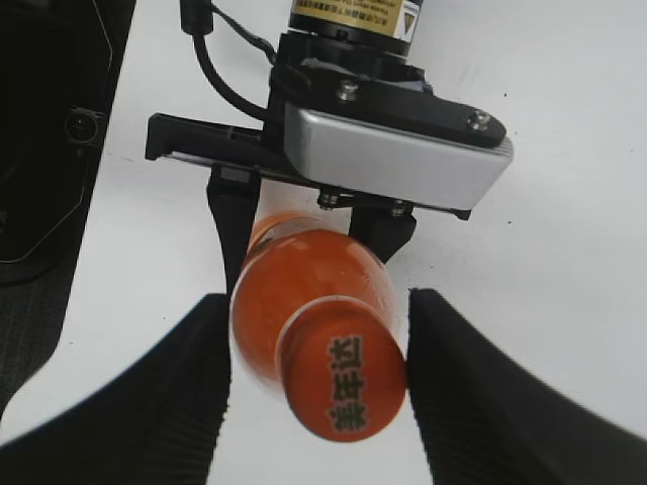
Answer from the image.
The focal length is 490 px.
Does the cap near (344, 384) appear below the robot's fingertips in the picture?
yes
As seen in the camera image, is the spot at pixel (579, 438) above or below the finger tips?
below
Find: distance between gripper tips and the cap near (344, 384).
roughly 1.4cm
